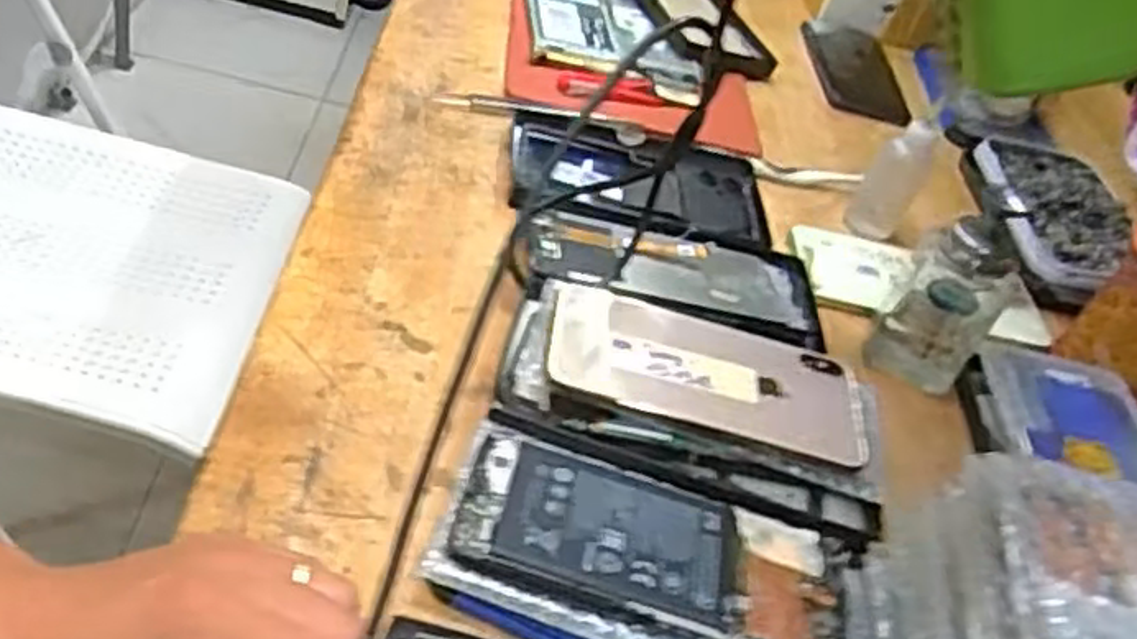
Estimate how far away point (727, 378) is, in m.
0.51
